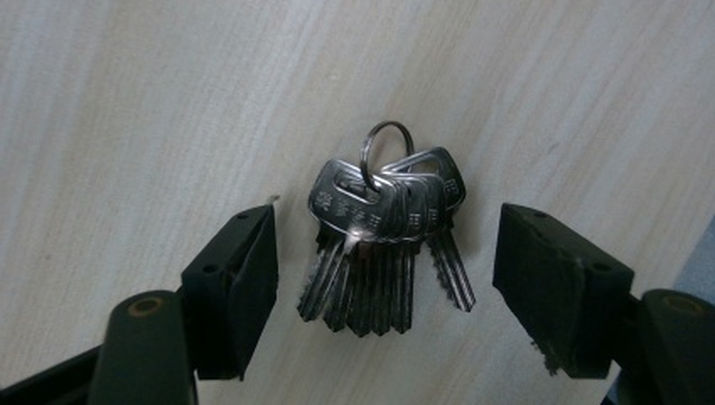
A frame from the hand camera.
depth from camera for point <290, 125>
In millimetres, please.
Roughly 108mm
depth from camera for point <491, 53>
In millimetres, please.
Roughly 107mm
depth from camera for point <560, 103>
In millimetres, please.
Roughly 110mm
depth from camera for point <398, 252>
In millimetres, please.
Roughly 111mm
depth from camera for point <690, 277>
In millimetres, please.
Roughly 119mm
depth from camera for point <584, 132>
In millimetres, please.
Roughly 111mm
